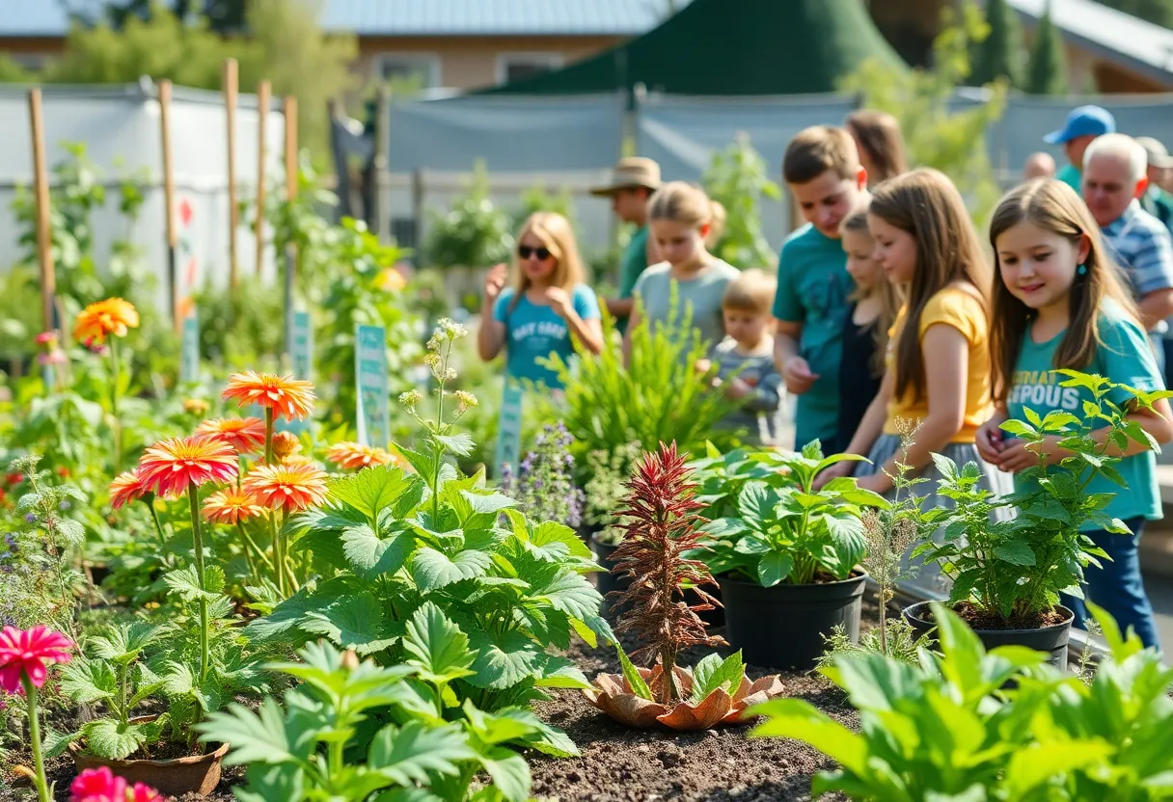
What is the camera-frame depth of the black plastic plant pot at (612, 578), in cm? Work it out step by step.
Edge pixels: (602, 542), (610, 619)
Actual size across the line of sight ≈ 20.2 cm
Size in pixels = √((610 − 602)² + (619 − 542)²) = 77 px
Focal length ≈ 1200 px
Depth = focal length × actual size ÷ size in pixels = 1200 × 20.2 ÷ 77 = 314.8 cm
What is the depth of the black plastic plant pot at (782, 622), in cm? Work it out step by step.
Edge pixels: (725, 623), (860, 622)
Actual size across the line of sight ≈ 28.1 cm
Size in pixels = √((860 − 725)² + (623 − 622)²) = 135 px
Depth = focal length × actual size ÷ size in pixels = 1200 × 28.1 ÷ 135 = 249.8 cm
